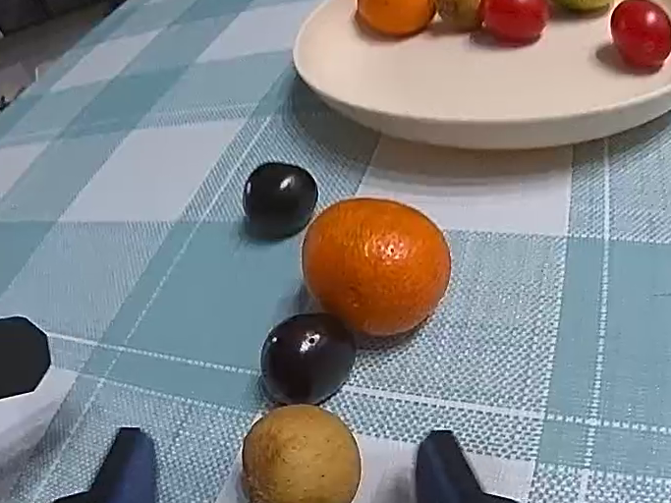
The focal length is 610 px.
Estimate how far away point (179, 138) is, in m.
0.292
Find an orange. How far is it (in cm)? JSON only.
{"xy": [377, 263], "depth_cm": 14.5}
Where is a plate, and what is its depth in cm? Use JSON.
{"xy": [442, 86], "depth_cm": 24.0}
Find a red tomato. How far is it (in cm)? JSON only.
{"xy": [639, 25], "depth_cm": 19.1}
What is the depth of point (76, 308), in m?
0.228
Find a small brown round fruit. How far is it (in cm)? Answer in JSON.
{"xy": [301, 450], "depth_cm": 12.5}
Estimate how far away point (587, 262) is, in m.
0.161
